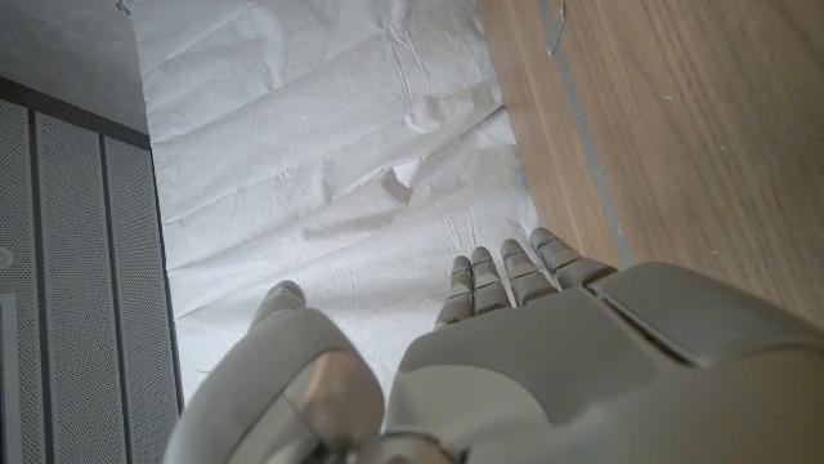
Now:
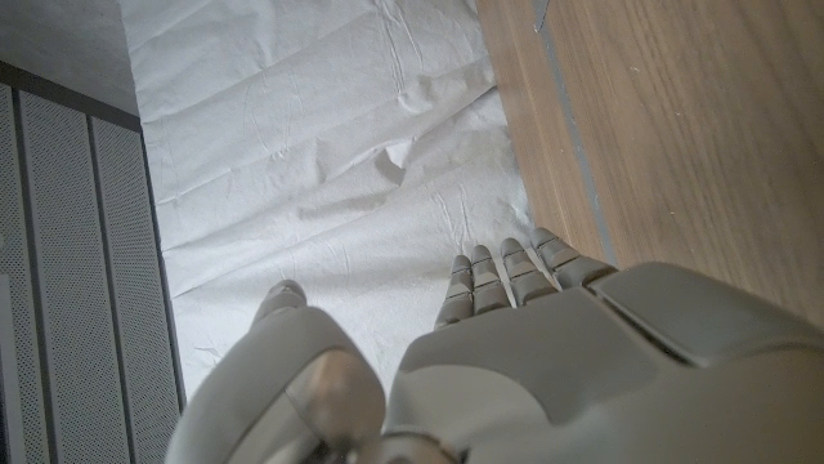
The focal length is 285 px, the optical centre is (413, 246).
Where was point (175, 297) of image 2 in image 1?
[179, 317]
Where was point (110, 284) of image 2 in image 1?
[115, 301]
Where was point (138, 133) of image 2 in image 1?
[148, 152]
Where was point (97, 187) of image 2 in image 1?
[106, 205]
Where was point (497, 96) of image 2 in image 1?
[505, 115]
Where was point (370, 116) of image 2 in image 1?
[376, 136]
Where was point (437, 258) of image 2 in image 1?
[445, 279]
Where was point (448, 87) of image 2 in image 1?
[455, 106]
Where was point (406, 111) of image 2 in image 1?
[413, 131]
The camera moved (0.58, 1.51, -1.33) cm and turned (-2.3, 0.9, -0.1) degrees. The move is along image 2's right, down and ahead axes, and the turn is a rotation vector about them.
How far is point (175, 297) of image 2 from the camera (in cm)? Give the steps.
Match in image 1: (179, 317)
Lens distortion: small
Corrected for the turn = (179, 317) rotated by (2.3, -0.9, 0.1) degrees = (173, 305)
Shift in y = 305 - 297 = 8 px, too small to triangulate
Depth ≈ 69.5 cm
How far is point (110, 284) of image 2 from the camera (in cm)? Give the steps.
Match in image 1: (115, 301)
Lens distortion: small
Corrected for the turn = (115, 301) rotated by (2.3, -0.9, 0.1) degrees = (108, 290)
Shift in y = 290 - 284 = 6 px, too small to triangulate
Depth ≈ 111.4 cm
